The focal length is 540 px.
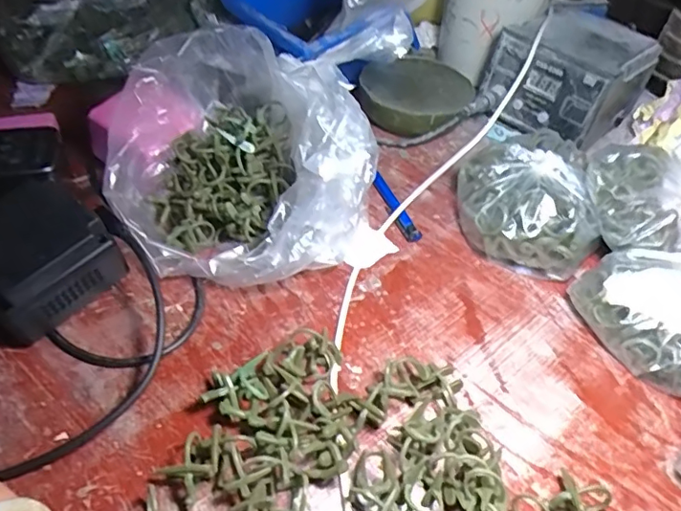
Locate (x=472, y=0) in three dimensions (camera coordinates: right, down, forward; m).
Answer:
(0.132, -0.255, 0.533)

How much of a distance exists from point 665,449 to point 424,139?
310 millimetres

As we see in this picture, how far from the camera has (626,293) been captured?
1.184 ft

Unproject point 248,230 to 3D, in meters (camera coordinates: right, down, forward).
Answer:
(-0.066, -0.018, 0.383)

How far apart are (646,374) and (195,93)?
378mm

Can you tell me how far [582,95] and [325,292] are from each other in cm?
29.7

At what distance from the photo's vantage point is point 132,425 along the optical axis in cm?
30.8

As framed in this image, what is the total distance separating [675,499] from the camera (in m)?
0.31

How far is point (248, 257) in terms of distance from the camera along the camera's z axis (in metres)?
0.35

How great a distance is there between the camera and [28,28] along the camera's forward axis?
1.644 feet

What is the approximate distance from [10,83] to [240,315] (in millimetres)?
341

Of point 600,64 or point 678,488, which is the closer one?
point 678,488

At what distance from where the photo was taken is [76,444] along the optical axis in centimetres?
29.3

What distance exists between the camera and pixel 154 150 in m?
0.40

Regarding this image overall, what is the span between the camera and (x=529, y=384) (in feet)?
1.16

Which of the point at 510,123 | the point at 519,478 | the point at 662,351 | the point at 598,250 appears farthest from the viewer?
the point at 510,123

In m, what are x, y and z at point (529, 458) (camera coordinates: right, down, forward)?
(0.111, 0.119, 0.318)

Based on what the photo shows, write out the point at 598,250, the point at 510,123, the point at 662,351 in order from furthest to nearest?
the point at 510,123 > the point at 598,250 > the point at 662,351

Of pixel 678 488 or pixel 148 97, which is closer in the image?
pixel 678 488

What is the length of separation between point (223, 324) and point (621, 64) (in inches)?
16.06

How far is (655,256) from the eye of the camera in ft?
1.24

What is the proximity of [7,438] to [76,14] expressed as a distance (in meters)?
0.40

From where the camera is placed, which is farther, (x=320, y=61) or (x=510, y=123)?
(x=510, y=123)
